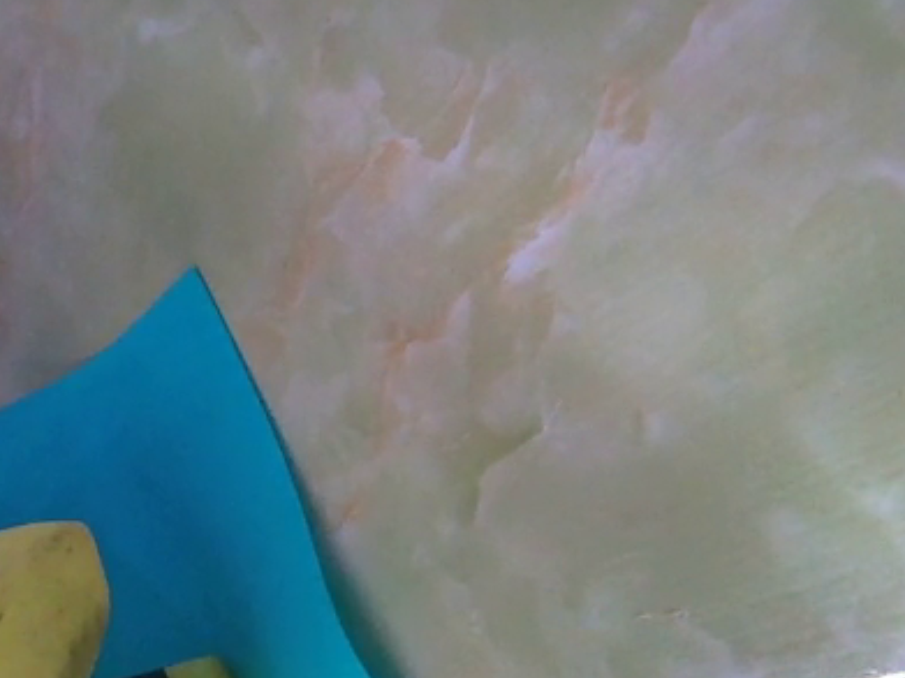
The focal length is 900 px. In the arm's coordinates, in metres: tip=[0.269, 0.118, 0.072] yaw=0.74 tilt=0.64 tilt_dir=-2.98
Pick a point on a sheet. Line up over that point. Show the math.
Sheet: pixel (133, 503)
Going straight down, the gripper lands at: (747, 394)
Offset right in the picture ≈ -0.161 m
Offset up in the picture ≈ -0.052 m
Picture right, in the arm's axes = (cos(yaw), sin(yaw)) = (cos(0.74), sin(0.74)) = (0.738, 0.674)
Picture up, in the arm's axes = (-sin(yaw), cos(yaw)) = (-0.674, 0.738)
Move = offset right × picture right + offset up × picture up = -0.161 × (0.738, 0.674) + (-0.052) × (-0.674, 0.738) = (-0.084, -0.147) m
New position = tip + move = (0.269, 0.118) + (-0.084, -0.147) = (0.185, -0.029) m
Distance to move = √((-0.084)² + (-0.147)²) = 0.169 m
Lined up already (within 0.02 m)? 0.169 ≥ 0.02, so no
